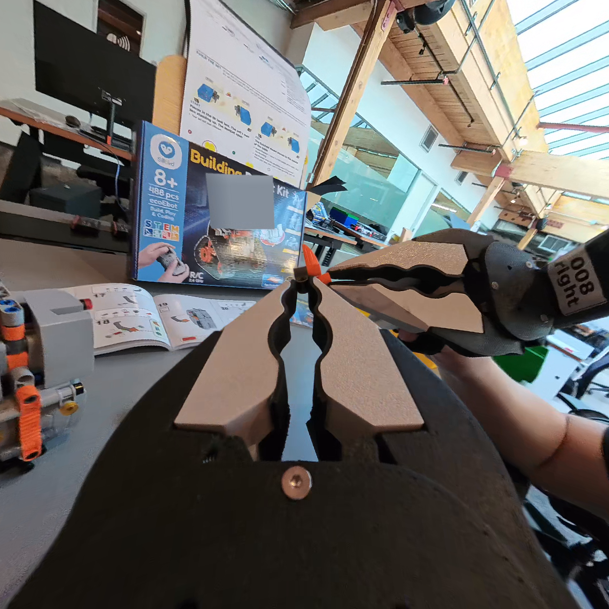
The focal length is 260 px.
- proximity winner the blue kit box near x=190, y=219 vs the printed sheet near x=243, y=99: blue kit box
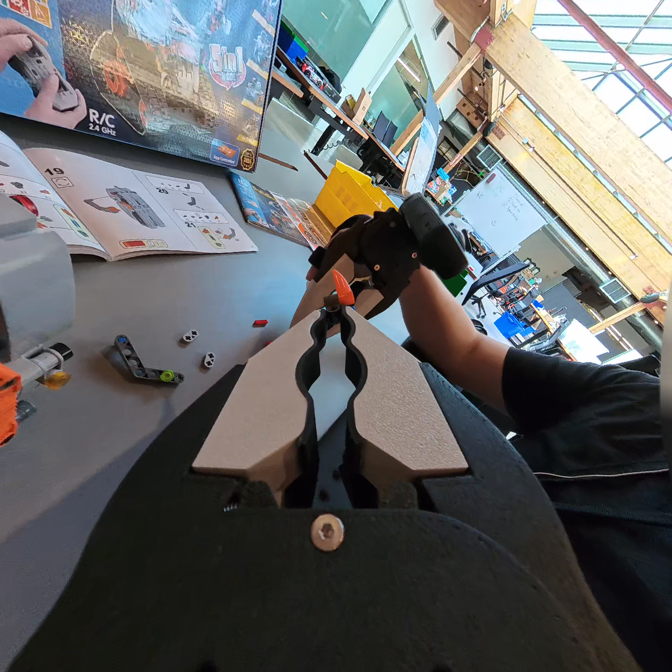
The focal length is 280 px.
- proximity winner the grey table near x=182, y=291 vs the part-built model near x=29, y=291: part-built model
